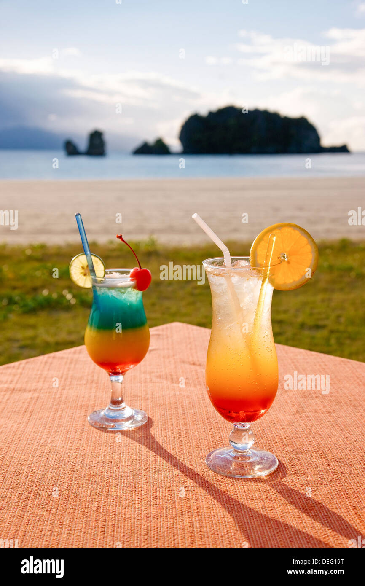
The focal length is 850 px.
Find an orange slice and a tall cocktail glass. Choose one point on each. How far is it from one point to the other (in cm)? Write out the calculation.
Orange slice: at (286, 255), depth ≈ 79.4 cm
Tall cocktail glass: at (240, 364), depth ≈ 78.1 cm
Gap in the image plane ≈ 11.0 cm
Depth gap = 79.4 - 78.1 = 1.3 cm
Straight-line distance = √(gap in the image plane² + depth gap²) = √(11.0² + 1.3²) = 11.1 cm
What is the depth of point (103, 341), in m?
0.891
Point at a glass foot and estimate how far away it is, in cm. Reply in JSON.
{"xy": [241, 462], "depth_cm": 77.3}
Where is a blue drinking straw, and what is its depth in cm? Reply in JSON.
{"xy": [85, 245], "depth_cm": 87.9}
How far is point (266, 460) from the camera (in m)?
0.777
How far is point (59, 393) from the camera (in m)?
0.926
